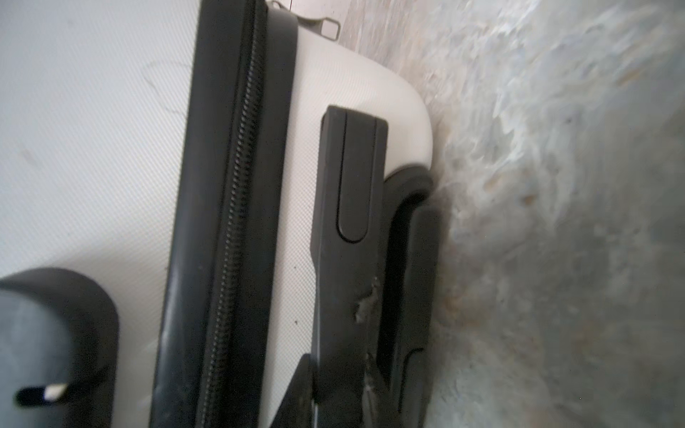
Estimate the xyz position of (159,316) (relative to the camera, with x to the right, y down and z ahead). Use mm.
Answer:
(-54, 25, 76)

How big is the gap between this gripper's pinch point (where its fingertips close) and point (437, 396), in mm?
68

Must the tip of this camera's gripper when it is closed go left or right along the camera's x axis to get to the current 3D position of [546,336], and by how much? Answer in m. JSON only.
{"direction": "right", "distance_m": 0.075}

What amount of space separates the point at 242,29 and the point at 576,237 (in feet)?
0.408

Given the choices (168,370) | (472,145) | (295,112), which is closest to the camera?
(168,370)

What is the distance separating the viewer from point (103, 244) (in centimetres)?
7.3

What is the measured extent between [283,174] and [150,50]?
56 mm

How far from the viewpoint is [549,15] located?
0.090m

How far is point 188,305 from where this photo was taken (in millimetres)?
72

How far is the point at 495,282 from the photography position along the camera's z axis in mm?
100

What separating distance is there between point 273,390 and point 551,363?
9.6cm

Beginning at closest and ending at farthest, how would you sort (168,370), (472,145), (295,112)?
(168,370) → (295,112) → (472,145)

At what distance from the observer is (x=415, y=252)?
10.4cm

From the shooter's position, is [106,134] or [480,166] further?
[480,166]

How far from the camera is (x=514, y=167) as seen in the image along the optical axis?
0.096 m

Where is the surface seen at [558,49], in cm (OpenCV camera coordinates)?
(8.2, -6.1, 8.6)

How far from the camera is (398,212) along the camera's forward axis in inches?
4.26

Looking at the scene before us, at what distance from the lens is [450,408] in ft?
0.374

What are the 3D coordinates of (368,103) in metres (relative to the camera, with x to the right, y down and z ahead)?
(0.016, -0.050, 0.102)

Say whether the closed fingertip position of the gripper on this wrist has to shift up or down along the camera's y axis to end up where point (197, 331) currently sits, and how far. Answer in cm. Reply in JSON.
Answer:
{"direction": "up", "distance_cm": 2.2}

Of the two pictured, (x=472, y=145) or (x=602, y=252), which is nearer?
(x=602, y=252)

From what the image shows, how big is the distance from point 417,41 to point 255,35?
0.132 m

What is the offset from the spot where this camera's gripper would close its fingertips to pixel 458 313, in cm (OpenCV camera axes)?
(6.2, -1.3, 2.1)

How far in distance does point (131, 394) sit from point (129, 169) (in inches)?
2.58

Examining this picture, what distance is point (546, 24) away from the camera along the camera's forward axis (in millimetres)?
90

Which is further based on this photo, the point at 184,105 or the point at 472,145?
the point at 472,145

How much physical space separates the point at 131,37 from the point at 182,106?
0.026 meters
